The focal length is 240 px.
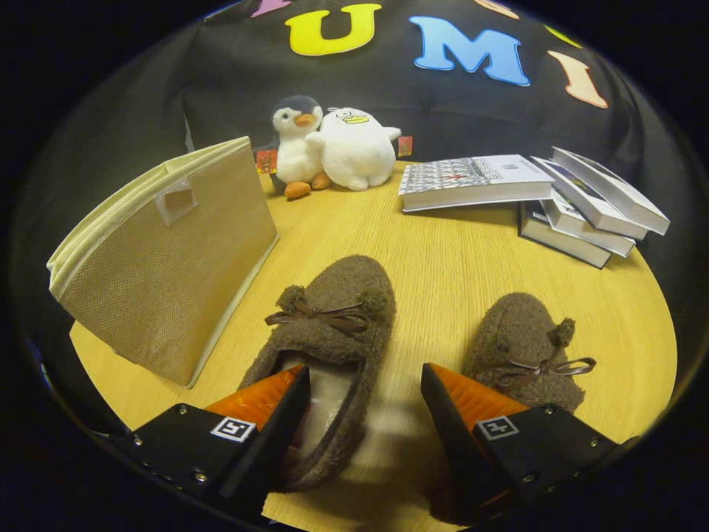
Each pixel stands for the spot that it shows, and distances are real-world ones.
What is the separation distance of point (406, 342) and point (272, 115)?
1.530ft

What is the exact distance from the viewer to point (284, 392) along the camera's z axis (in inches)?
4.07

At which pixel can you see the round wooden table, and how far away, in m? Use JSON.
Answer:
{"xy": [450, 266], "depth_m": 0.273}

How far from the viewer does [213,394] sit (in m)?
0.18

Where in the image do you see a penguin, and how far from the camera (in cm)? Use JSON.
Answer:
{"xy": [298, 144], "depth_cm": 37.9}

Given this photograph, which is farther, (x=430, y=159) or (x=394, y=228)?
(x=430, y=159)

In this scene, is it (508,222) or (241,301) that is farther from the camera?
(508,222)

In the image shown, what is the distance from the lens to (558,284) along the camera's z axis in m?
0.22

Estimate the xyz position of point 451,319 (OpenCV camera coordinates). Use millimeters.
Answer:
(97, 61, 224)

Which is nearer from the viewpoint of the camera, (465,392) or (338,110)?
(465,392)

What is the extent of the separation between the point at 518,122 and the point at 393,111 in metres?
0.37

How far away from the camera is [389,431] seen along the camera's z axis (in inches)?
5.88

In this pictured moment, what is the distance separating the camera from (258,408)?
86 mm

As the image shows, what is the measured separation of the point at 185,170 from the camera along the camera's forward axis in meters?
0.15

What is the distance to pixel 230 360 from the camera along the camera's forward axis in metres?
0.21

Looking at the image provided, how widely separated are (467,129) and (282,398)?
76.0 centimetres

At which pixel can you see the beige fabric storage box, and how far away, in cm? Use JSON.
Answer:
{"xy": [173, 259], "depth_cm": 16.4}

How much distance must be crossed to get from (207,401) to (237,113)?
3.042ft

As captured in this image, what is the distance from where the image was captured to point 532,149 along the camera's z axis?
48.7 centimetres

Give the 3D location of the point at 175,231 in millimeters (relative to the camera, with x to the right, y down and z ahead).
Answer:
(-152, -35, 162)

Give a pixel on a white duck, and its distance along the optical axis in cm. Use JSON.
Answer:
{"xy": [354, 148], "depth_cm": 37.4}
